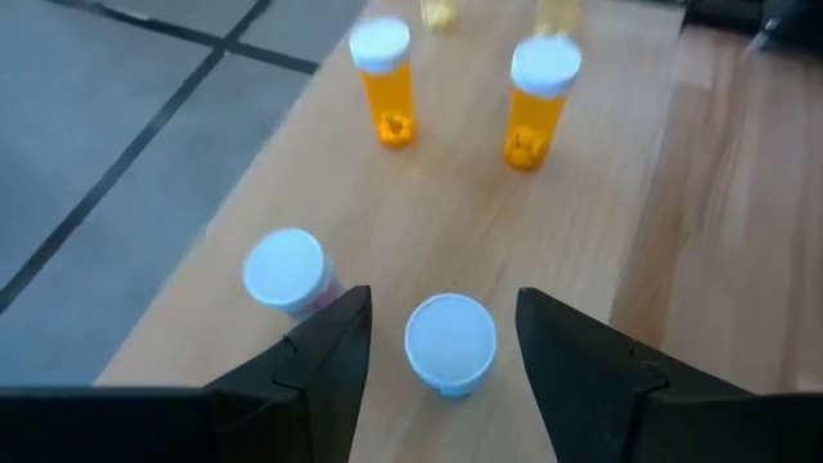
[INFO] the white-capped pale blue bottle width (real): 26 millimetres.
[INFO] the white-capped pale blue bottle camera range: 117 millimetres.
